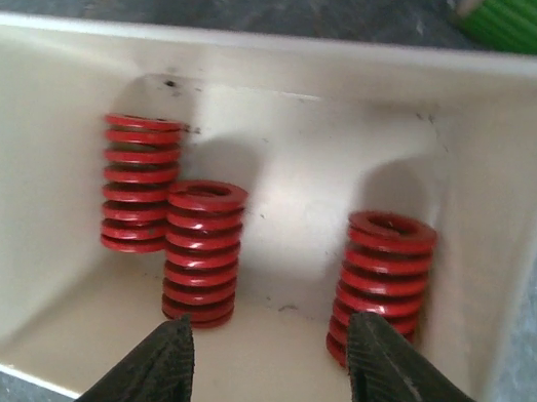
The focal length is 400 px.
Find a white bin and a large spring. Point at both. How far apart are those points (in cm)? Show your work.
White bin: at (457, 141), depth ≈ 13.7 cm
Large spring: at (388, 253), depth ≈ 12.8 cm
Offset in the image plane ≈ 4.6 cm
Depth offset = 13.7 − 12.8 = 0.9 cm
Straight-line distance = √(offset in the image plane² + depth offset²) = √(4.6² + 0.9²) = 4.7 cm
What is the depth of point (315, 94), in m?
0.146
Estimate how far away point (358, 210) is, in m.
0.152
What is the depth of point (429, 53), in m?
0.075
